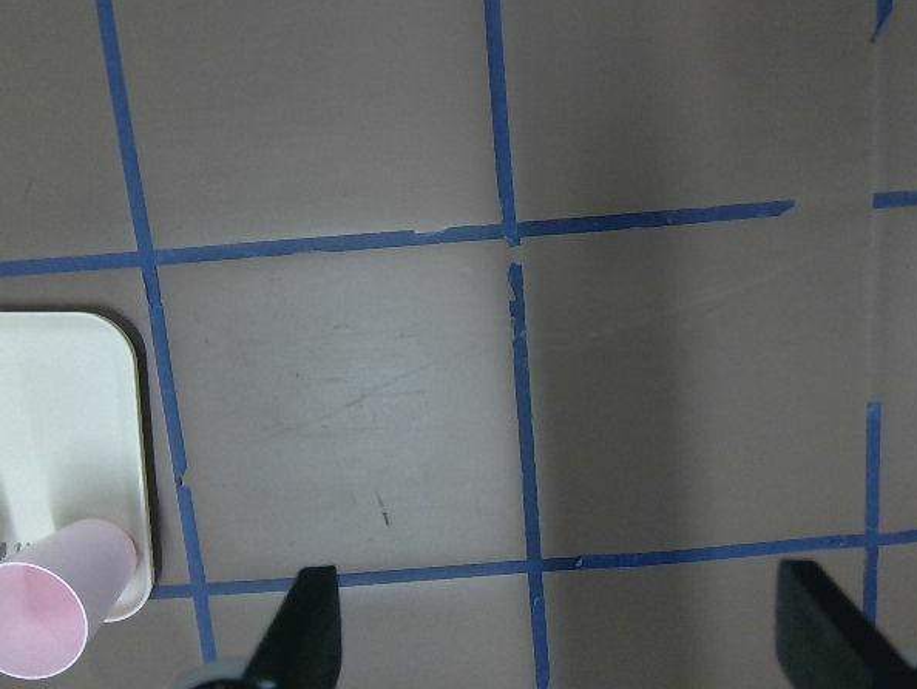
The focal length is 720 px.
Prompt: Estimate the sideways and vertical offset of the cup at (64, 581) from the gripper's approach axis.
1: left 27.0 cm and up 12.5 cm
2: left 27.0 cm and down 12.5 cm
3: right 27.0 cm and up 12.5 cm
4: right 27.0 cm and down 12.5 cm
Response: 2

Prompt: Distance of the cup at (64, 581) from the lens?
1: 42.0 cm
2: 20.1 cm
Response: 1

